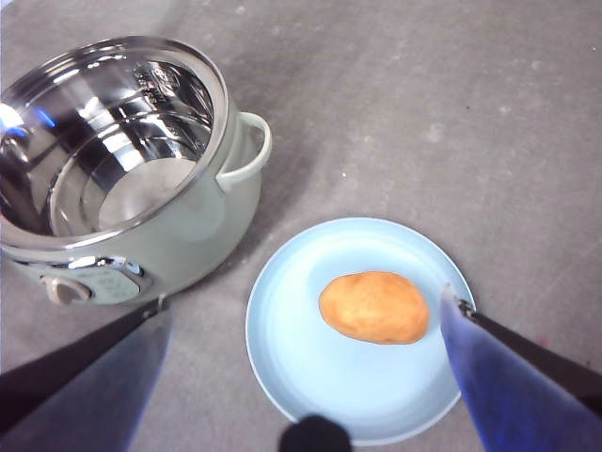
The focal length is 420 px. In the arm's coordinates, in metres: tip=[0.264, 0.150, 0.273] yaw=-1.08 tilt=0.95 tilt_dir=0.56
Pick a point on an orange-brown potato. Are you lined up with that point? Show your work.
Orange-brown potato: pixel (372, 306)
Spot straight below the gripper: (335, 427)
Gap right in the image ≈ 0.035 m
Gap up in the image ≈ 0.078 m
Image right, in the arm's axes = (cos(yaw), sin(yaw)) = (cos(-1.08), sin(-1.08)) = (0.471, -0.882)
Image up, in the arm's axes = (-sin(yaw), cos(yaw)) = (0.882, 0.471)
Move = gap right × image right + gap up × image up = 0.035 × (0.471, -0.882) + 0.078 × (0.882, 0.471) = (0.085, 0.006) m
Goal = tip + move = (0.264, 0.150) + (0.085, 0.006) = (0.349, 0.156) m
Distance to move = √(0.085² + 0.006²) = 0.085 m
Lined up (within 0.02 m)? 0.085 ≥ 0.02, so no
